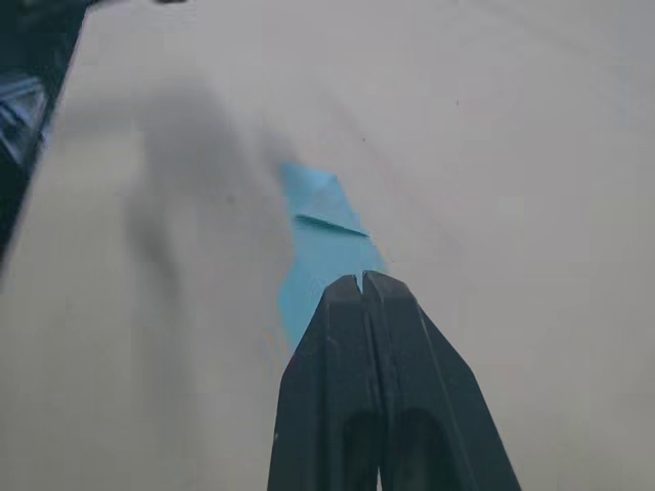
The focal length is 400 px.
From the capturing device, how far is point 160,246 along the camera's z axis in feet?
0.667

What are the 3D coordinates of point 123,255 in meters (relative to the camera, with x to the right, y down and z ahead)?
(-0.104, 0.007, 0.203)

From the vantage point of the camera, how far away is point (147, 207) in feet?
0.729

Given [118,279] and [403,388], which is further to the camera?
[118,279]

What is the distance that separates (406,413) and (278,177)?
17.9 cm

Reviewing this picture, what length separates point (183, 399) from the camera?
0.499ft

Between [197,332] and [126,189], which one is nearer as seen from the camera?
[197,332]

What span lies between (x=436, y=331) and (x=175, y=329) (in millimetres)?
134

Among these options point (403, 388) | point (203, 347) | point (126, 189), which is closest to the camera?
point (403, 388)

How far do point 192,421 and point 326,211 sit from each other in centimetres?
10.9

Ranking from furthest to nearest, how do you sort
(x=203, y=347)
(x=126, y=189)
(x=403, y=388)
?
(x=126, y=189)
(x=203, y=347)
(x=403, y=388)

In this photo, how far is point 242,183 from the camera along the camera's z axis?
8.82 inches

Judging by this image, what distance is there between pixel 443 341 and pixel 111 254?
18.8cm

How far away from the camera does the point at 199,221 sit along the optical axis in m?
0.210

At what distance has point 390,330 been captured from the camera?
0.069 metres

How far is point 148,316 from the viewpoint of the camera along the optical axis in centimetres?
17.8

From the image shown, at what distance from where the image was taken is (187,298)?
0.182m

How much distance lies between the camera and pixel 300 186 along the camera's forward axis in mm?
215

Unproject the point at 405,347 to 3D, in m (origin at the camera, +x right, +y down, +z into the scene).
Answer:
(0.013, 0.017, 0.066)

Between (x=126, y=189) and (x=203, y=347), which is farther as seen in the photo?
(x=126, y=189)

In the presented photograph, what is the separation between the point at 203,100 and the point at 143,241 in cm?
12.8

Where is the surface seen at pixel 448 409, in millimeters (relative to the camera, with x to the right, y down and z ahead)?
(18, 25, 59)

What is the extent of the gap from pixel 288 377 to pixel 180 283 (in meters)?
0.137
